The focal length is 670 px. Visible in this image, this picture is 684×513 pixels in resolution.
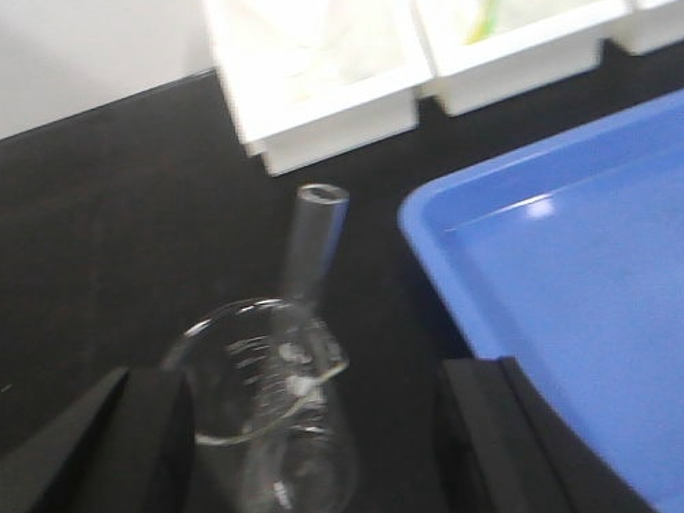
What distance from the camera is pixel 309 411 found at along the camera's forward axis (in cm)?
33.4

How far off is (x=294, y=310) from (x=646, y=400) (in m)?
0.18

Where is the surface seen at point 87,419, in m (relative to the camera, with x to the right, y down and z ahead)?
(-0.036, 0.023, 0.093)

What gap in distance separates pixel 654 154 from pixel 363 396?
0.26 metres

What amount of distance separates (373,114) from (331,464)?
0.30 metres

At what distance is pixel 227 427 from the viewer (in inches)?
12.04

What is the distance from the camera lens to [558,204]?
0.46 meters

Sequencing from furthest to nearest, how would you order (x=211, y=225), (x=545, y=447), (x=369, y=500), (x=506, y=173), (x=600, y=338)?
(x=211, y=225) > (x=506, y=173) > (x=600, y=338) > (x=369, y=500) > (x=545, y=447)

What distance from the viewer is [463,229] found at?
45.7 centimetres

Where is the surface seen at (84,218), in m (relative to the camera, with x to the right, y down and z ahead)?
(-0.230, -0.034, 0.585)

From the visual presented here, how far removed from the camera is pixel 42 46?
700mm

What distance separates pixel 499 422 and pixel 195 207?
48.8cm

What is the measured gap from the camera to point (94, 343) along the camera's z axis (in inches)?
18.23

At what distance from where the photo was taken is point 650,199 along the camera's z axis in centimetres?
44.2

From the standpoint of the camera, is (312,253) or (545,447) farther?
(312,253)

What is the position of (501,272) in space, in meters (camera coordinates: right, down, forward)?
(0.100, 0.010, 0.426)

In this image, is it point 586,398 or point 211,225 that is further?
point 211,225

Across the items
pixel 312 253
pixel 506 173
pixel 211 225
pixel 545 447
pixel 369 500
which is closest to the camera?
pixel 545 447

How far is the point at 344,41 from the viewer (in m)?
0.64

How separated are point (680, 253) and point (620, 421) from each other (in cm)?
12.5

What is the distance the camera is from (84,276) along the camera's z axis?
522 mm

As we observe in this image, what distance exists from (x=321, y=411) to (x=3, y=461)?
277mm

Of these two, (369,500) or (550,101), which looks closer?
(369,500)
